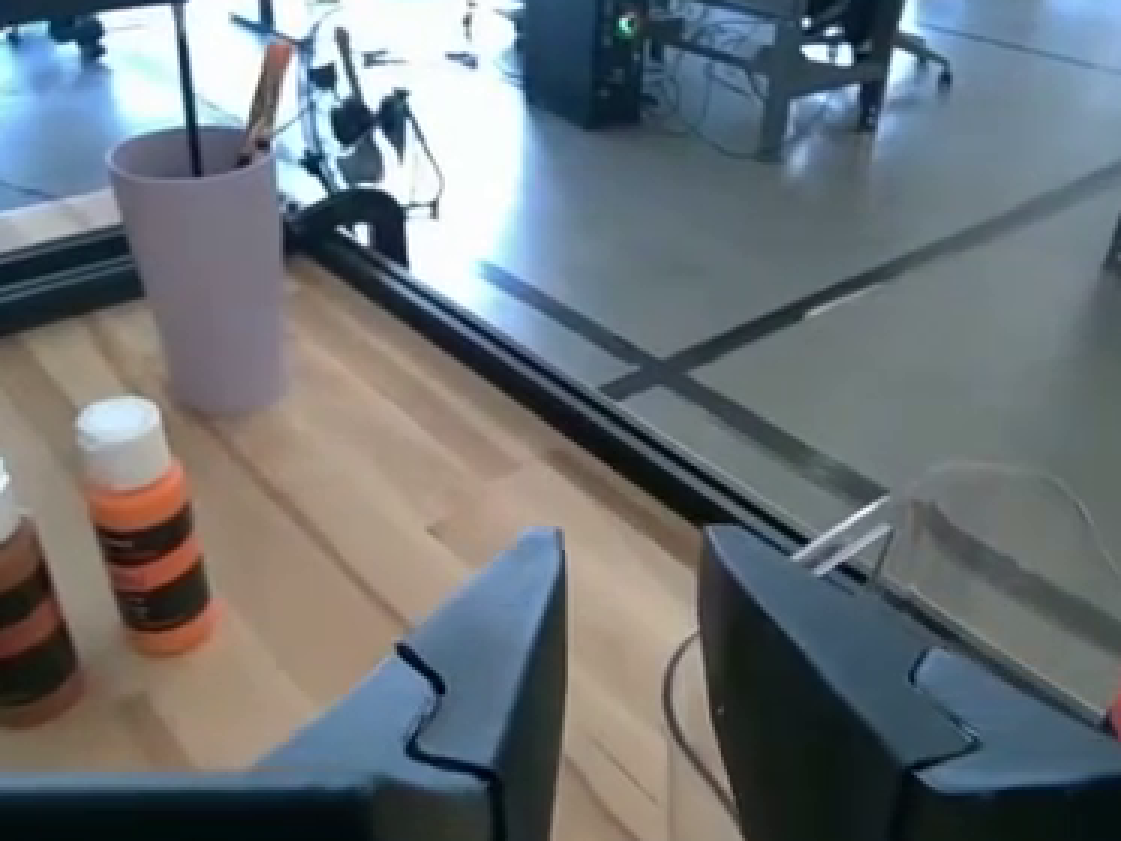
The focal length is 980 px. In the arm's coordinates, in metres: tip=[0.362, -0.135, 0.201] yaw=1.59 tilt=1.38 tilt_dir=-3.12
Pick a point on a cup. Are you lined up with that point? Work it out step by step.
Cup: at (220, 268)
Where the gripper would land if lowered straight down: below the picture
Gap right in the picture ≈ -0.175 m
Gap up in the picture ≈ 0.344 m
Picture right, in the arm's axes = (cos(yaw), sin(yaw)) = (cos(1.59), sin(1.59)) = (-0.019, 1.000)
Picture up, in the arm's axes = (-sin(yaw), cos(yaw)) = (-1.000, -0.019)
Move = gap right × picture right + gap up × picture up = -0.175 × (-0.019, 1.000) + 0.344 × (-1.000, -0.019) = (-0.341, -0.182) m
New position = tip + move = (0.362, -0.135) + (-0.341, -0.182) = (0.021, -0.317) m
Length of the move = √((-0.341)² + (-0.182)²) = 0.387 m
Lined up (within 0.02 m)? 0.387 ≥ 0.02, so no
